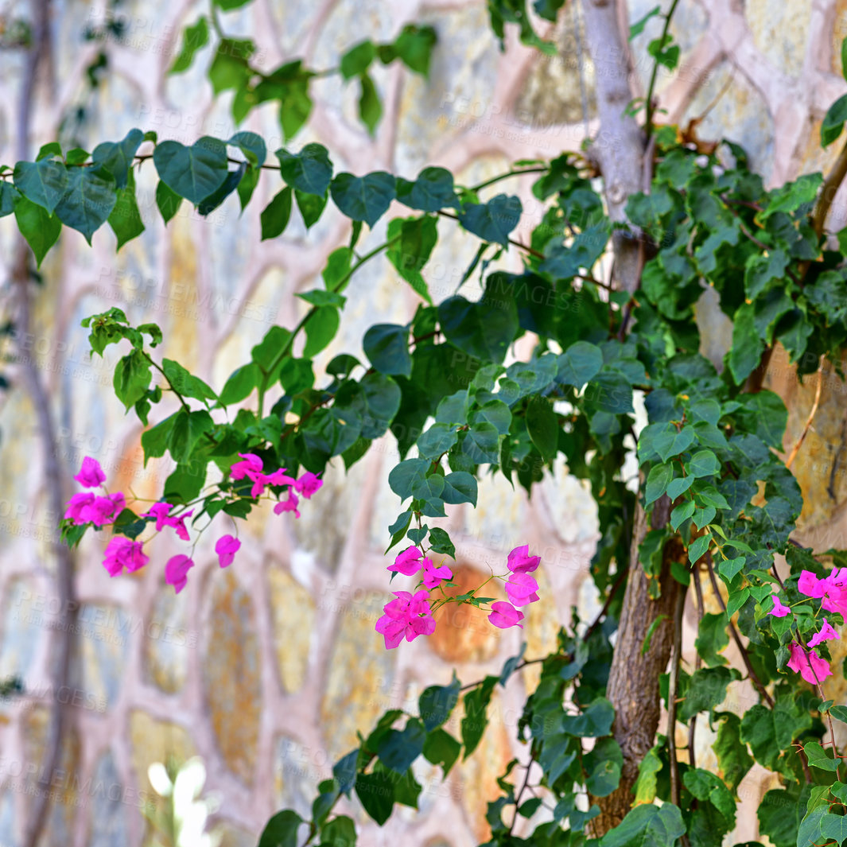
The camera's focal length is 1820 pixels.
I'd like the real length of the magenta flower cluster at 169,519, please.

0.261 metres.

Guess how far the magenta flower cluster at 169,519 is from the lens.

Roughly 1.863 metres from the viewpoint.

